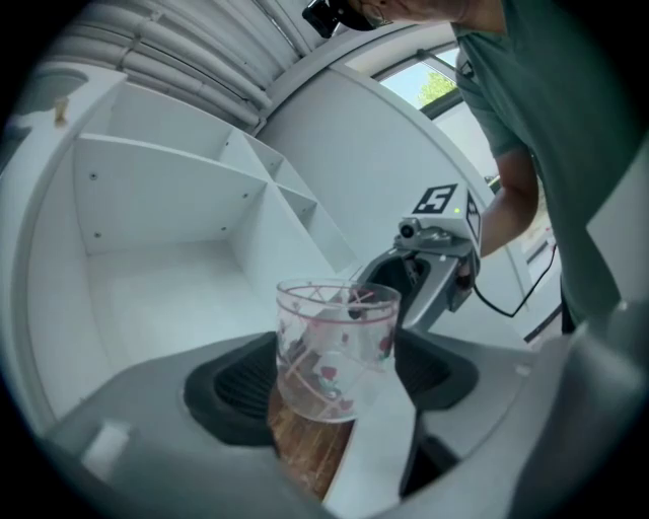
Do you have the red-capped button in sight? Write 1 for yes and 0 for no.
0
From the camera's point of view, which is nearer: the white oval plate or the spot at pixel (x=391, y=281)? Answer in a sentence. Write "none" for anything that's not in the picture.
none
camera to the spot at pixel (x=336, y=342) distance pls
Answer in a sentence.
The depth is 7.1 cm.
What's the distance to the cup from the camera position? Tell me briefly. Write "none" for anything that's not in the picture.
Estimated at 7.1 cm.
